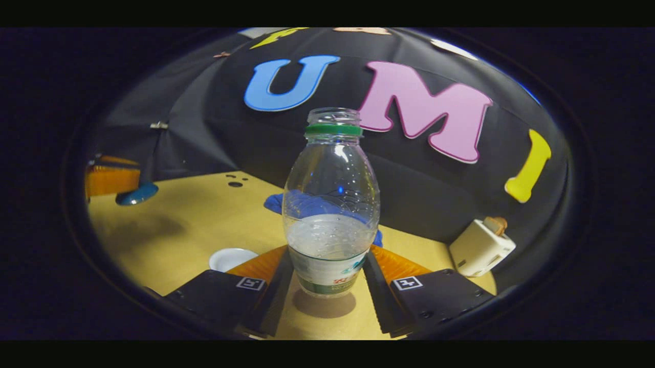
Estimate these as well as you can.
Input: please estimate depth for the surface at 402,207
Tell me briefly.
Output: The camera is separated from the surface at 402,207 by 527 millimetres.
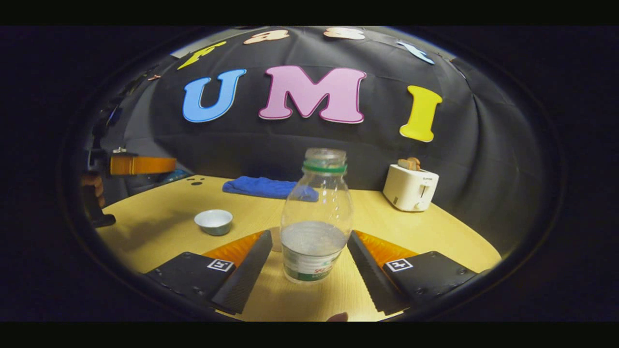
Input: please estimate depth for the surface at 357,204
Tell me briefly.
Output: The camera is separated from the surface at 357,204 by 611 millimetres.
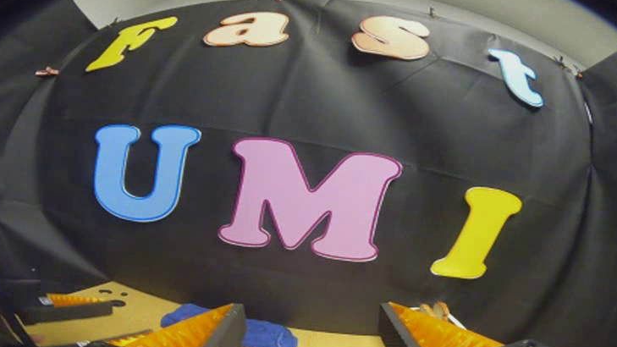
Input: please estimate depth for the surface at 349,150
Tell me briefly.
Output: The camera is separated from the surface at 349,150 by 699 millimetres.
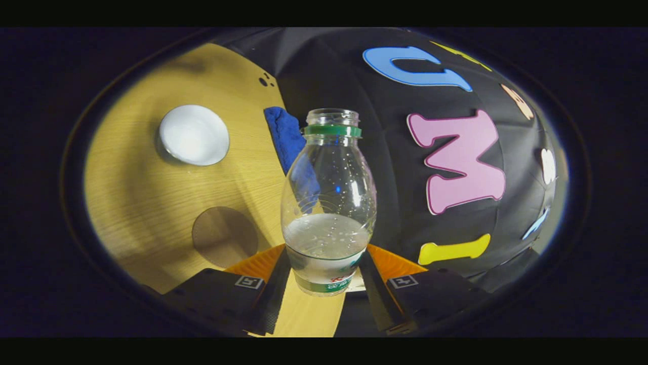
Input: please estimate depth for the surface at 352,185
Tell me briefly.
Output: The camera is separated from the surface at 352,185 by 93 millimetres.
